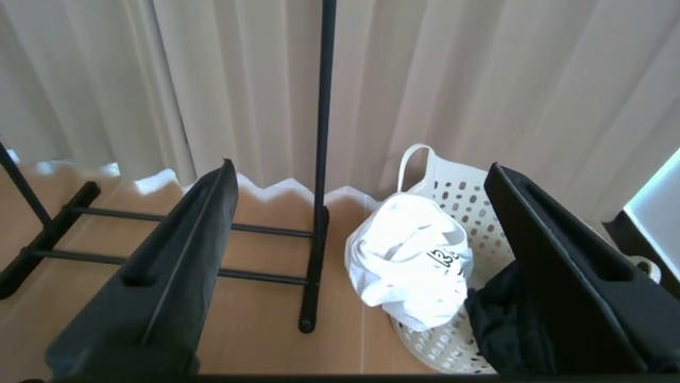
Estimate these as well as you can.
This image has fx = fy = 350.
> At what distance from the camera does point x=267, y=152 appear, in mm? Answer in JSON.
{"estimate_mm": 1106}
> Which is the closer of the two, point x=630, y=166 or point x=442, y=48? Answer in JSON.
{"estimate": "point x=442, y=48"}
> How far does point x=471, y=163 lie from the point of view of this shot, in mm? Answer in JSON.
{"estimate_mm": 1093}
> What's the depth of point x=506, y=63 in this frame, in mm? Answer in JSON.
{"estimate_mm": 874}
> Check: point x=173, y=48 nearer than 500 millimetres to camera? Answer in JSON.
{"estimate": false}
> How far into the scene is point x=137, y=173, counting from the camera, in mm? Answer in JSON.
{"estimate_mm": 1158}
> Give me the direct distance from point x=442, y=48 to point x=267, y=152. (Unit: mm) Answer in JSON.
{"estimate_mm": 592}
